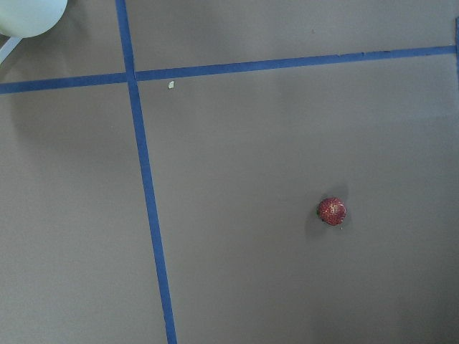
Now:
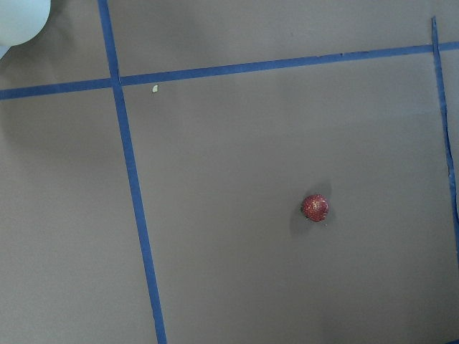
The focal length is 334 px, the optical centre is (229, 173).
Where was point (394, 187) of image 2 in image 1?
[411, 191]
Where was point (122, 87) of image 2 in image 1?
[138, 82]
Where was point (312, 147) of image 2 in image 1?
[330, 148]
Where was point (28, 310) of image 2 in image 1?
[37, 310]
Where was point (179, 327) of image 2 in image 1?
[190, 330]
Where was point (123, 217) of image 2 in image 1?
[136, 217]
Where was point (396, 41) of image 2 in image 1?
[419, 41]
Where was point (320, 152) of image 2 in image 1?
[338, 154]
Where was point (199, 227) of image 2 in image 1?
[212, 228]
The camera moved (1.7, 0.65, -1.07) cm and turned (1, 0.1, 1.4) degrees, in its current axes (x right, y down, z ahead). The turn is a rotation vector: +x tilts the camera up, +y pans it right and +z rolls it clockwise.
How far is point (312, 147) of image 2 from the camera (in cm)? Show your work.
In image 1: (330, 148)
Lens distortion: small
With the camera's turn undone = (330, 148) rotated by (-1, -0.1, -1.4) degrees = (329, 151)
Shift in x = 329 − 312 = 17 px
Pixels from centre = 329 − 229 = 100 px
Depth = (focal length × move right − pixels from centre × move ahead) ÷ shift = (334 × 1.7 − 100 × (-1.07)) ÷ 17 = (567.8 − (-107)) ÷ 17 = 674.8 ÷ 17 = 39.7 cm
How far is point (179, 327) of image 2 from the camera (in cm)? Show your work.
In image 1: (190, 330)
Lens distortion: small
With the camera's turn undone = (190, 330) rotated by (-1, -0.1, -1.4) degrees = (193, 338)
Shift in x = 193 − 179 = 14 px
Pixels from centre = 193 − 229 = -36 px
Depth = (focal length × move right − pixels from centre × move ahead) ÷ shift = (334 × 1.7 − (-36) × (-1.07)) ÷ 14 = (567.8 − 38.52) ÷ 14 = 529.28 ÷ 14 = 37.8 cm
